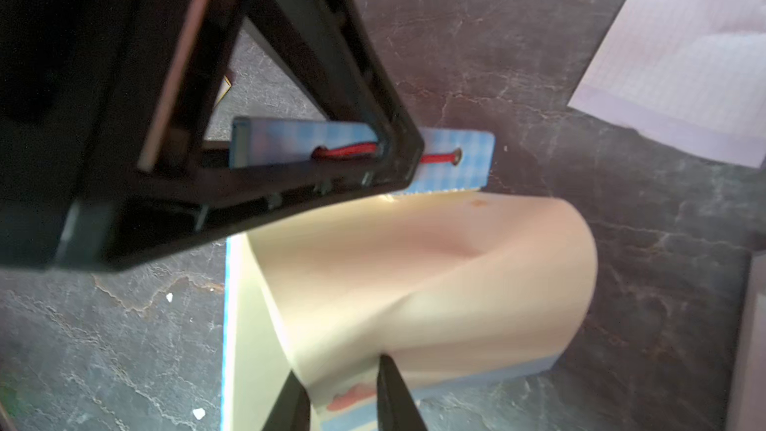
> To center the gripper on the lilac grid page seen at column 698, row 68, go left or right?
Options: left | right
right
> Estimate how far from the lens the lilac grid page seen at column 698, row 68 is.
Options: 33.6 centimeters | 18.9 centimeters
18.9 centimeters
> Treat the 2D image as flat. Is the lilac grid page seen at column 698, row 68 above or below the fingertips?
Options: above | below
above
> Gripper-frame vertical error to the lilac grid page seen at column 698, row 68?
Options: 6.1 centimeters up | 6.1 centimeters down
6.1 centimeters up
